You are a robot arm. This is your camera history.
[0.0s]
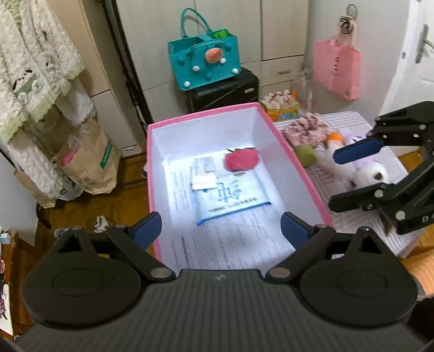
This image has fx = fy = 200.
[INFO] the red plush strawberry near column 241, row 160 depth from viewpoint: 0.366 m
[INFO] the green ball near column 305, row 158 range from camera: 0.372 m
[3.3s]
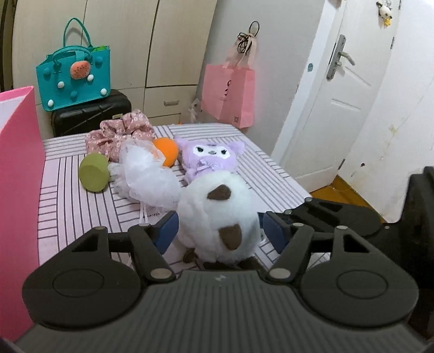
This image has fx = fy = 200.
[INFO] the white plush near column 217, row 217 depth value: 0.144 m
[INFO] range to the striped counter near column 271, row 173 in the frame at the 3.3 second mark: 0.325 m
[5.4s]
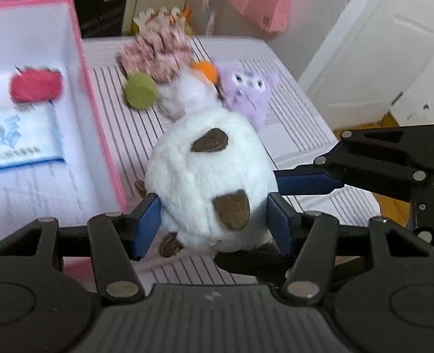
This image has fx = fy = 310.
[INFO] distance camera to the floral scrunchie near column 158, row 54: 0.373 m
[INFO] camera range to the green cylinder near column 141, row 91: 0.343 m
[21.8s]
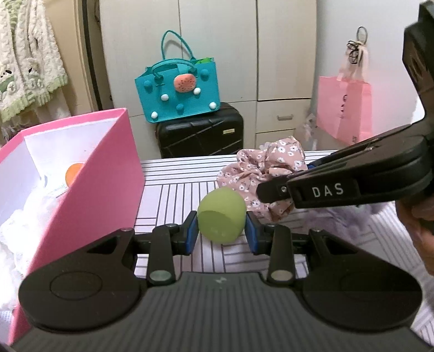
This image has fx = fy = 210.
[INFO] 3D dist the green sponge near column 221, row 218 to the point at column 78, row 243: 0.098 m
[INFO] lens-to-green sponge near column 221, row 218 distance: 0.139 m
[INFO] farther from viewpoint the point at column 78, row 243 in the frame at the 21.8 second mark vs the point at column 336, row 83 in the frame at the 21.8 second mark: the point at column 336, row 83 in the frame at the 21.8 second mark
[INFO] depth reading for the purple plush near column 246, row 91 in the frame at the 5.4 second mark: 0.403 m
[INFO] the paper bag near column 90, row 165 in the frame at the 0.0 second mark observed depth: 0.842 m
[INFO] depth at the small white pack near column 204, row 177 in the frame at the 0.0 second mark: 0.335 m
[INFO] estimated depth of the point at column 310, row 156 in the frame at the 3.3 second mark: 1.040 m
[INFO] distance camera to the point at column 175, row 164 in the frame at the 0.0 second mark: 0.409 m
